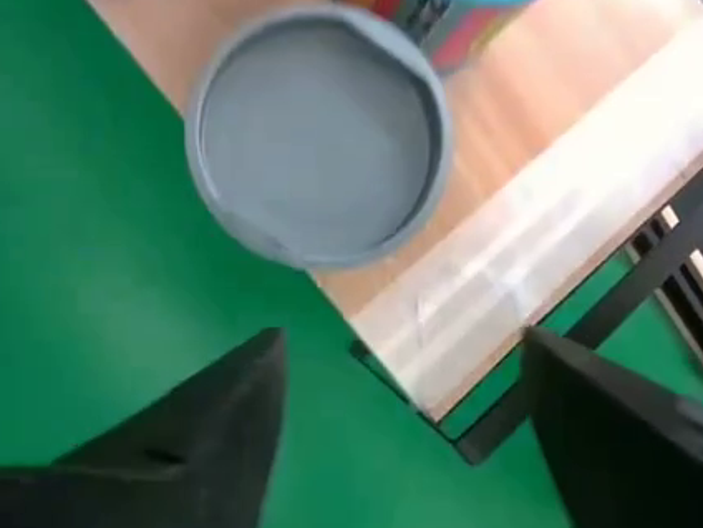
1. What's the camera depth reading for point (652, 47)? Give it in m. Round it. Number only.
0.22
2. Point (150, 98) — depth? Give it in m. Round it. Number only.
0.32
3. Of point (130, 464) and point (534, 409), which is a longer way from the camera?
point (534, 409)
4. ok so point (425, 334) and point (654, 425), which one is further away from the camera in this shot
point (425, 334)
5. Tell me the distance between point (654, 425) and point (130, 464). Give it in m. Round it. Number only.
0.06
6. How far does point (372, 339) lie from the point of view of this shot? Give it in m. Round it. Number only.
0.19
